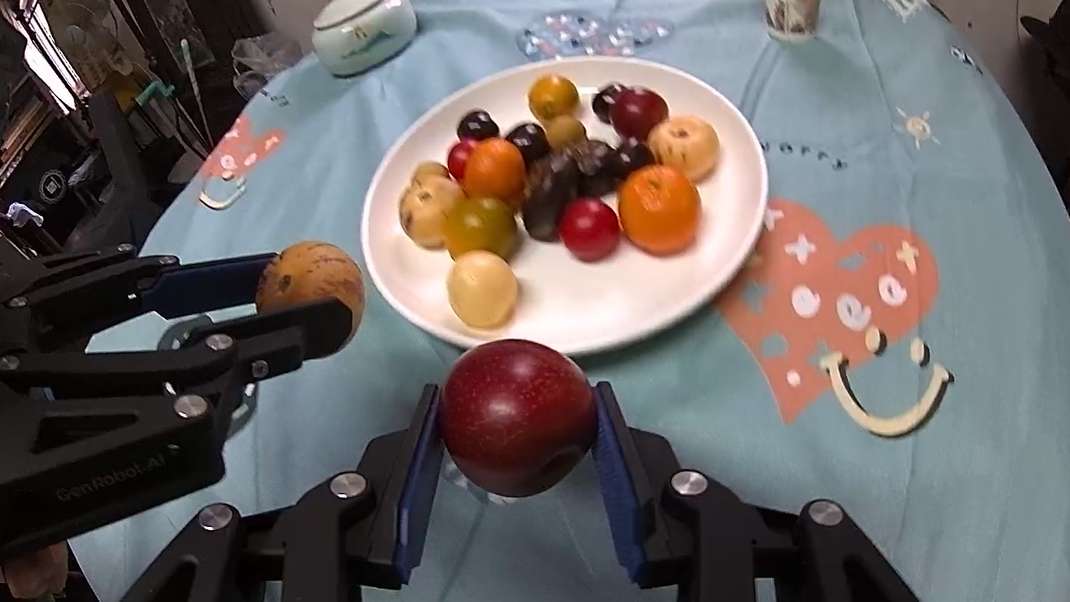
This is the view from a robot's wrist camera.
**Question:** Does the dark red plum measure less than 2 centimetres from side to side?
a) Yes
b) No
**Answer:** b

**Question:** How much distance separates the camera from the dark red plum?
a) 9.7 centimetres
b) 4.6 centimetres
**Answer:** a

